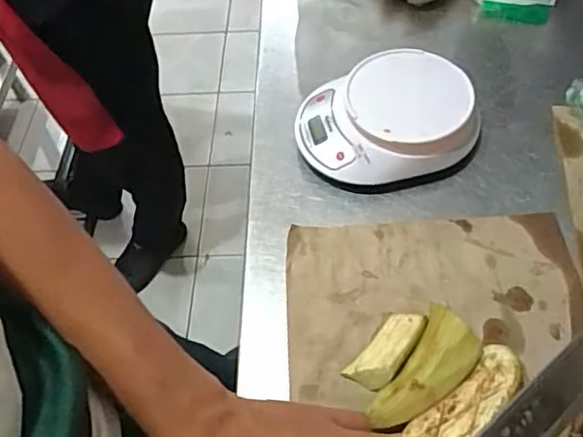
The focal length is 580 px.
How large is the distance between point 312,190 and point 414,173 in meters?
0.111

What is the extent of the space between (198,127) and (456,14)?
4.090 feet

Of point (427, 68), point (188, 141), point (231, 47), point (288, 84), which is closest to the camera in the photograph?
point (427, 68)

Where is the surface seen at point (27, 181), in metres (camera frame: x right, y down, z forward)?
(-0.164, -0.024, 0.373)

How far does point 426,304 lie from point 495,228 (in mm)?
114

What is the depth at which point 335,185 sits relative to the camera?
61.9cm

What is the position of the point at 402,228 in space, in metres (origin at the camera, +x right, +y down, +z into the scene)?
(0.113, 0.010, 0.586)

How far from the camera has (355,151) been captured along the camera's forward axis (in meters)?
0.601

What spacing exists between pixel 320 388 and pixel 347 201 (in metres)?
0.198

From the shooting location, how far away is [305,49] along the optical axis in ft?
2.506

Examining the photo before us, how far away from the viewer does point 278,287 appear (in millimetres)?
571

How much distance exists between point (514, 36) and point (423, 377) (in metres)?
0.504

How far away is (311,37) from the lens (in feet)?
2.547

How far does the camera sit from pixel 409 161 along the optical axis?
59.0 cm

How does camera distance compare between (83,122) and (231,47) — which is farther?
(231,47)

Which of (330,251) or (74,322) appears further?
(330,251)

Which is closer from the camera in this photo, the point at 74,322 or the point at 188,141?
the point at 74,322

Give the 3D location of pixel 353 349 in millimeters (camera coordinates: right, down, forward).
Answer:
(56, 116, 529)

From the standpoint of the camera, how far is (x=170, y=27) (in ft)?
7.364

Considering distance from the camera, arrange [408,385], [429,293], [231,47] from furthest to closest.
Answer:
1. [231,47]
2. [429,293]
3. [408,385]

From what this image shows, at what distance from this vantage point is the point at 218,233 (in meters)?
1.681

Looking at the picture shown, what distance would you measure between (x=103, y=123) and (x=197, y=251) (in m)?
0.729

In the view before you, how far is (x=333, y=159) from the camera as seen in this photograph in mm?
616
